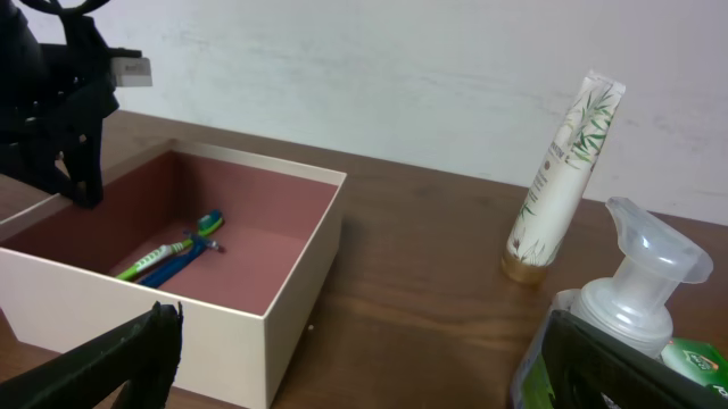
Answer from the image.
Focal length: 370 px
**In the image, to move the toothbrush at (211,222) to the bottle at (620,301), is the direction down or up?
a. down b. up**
a

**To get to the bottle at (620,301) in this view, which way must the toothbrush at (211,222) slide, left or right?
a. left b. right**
b

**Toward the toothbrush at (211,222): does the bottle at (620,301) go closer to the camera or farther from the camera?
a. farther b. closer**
a

